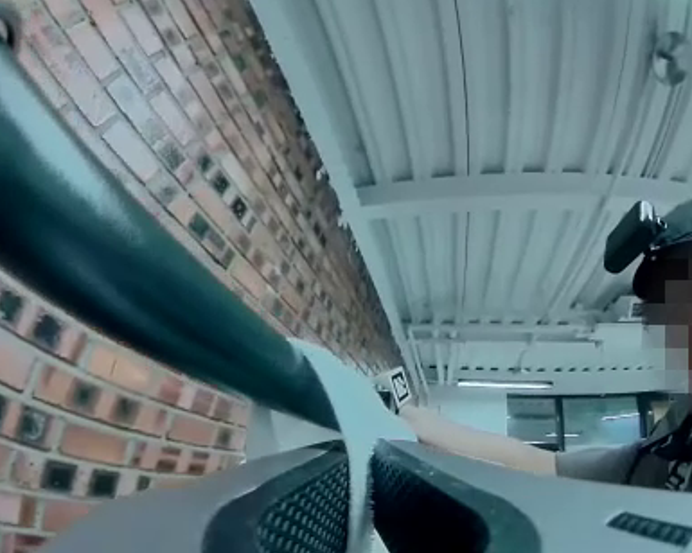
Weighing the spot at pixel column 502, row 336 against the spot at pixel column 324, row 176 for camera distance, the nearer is the spot at pixel column 324, row 176.
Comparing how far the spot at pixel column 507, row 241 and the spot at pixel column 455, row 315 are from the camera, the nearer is the spot at pixel column 507, row 241.
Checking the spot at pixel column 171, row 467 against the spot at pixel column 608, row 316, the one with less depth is the spot at pixel column 171, row 467.
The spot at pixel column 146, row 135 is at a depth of 0.4 metres.
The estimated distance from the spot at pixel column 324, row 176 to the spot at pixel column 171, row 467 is 1.0 metres.
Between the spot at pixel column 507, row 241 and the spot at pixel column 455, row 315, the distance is 1.1 metres.
